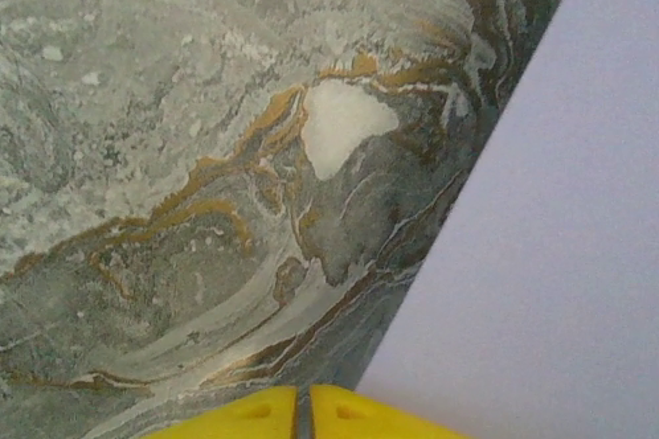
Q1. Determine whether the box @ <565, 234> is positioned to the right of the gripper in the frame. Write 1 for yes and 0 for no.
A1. 1

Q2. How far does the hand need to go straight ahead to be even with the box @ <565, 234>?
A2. 0.6 inches from the fingertips.

